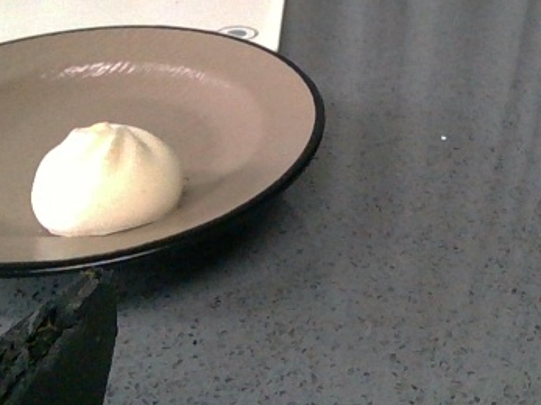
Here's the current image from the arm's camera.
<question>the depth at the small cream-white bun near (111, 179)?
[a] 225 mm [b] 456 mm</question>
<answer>a</answer>
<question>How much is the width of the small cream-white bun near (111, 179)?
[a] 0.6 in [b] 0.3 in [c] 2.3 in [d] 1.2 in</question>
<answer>c</answer>
